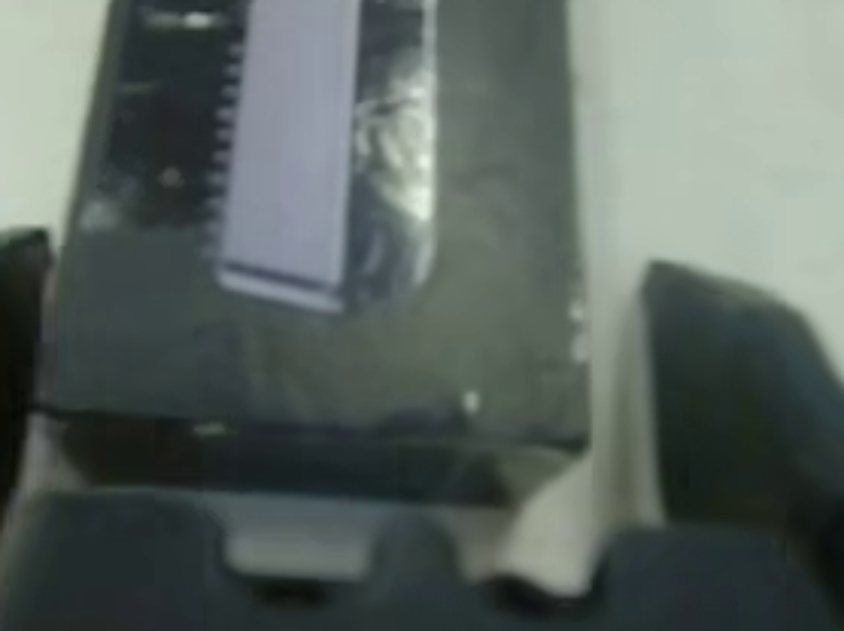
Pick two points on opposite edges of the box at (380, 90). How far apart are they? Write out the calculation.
Physical size ≈ 5.2 cm
Edges: (99, 73), (568, 102)
Apparent size = √((568 − 99)² + (102 − 73)²) = 470 px
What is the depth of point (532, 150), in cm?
9.7
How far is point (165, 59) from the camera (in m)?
0.099
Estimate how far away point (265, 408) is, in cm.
8.5
